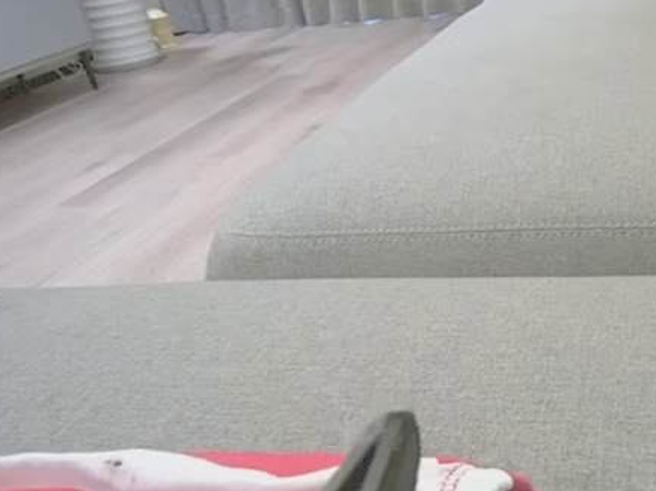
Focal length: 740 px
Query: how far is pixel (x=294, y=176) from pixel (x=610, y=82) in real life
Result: 13.2 in
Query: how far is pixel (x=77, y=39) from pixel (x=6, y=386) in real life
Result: 122.0 in
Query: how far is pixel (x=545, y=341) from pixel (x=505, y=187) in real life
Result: 11.4 in
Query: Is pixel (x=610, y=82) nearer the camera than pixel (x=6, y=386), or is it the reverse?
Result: pixel (x=6, y=386)
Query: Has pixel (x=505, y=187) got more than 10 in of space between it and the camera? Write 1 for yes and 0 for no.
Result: 1
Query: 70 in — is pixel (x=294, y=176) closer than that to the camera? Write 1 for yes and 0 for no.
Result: 1
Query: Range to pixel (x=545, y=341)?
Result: 13.1 in
